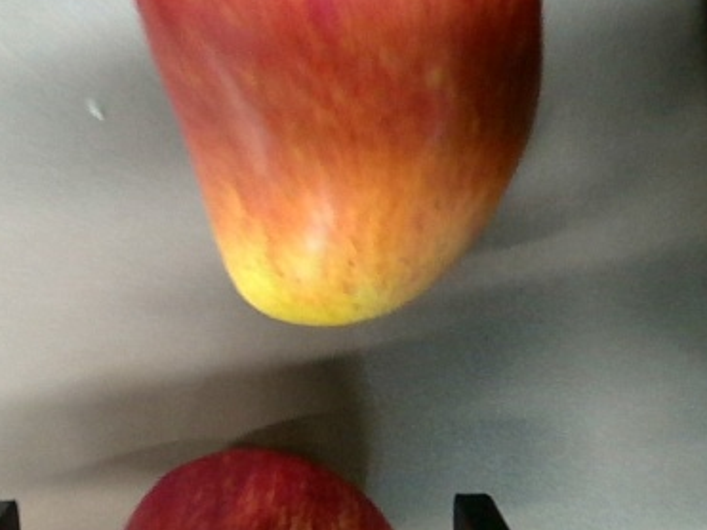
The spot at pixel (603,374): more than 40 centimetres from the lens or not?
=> no
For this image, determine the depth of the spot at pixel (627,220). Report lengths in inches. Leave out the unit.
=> 7
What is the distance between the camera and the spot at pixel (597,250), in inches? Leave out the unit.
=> 7
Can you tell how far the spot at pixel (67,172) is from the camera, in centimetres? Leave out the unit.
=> 16
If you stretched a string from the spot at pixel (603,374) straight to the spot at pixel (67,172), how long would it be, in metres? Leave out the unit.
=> 0.13
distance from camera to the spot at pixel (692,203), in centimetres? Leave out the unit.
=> 17
